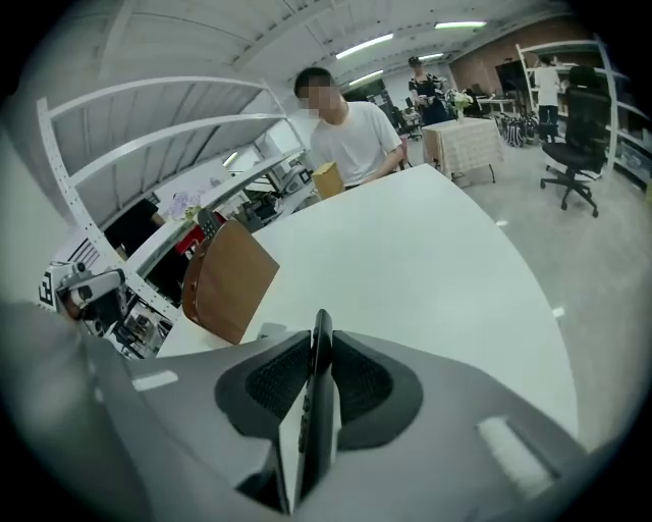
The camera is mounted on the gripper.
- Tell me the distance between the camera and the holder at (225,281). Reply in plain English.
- Seen from the camera, the holder at (225,281) lies at a depth of 19.1 cm.
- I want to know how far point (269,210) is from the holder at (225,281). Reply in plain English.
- The Euclidean distance from point (269,210) to the holder at (225,281) measures 96.2 cm.
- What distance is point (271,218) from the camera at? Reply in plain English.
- The distance from the camera to point (271,218) comes out to 108.0 cm.
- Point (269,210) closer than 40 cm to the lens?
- no
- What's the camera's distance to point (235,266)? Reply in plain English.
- Measured from the camera, point (235,266) is 20.8 cm away.
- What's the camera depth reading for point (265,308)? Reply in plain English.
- Point (265,308) sits 22.3 cm from the camera.
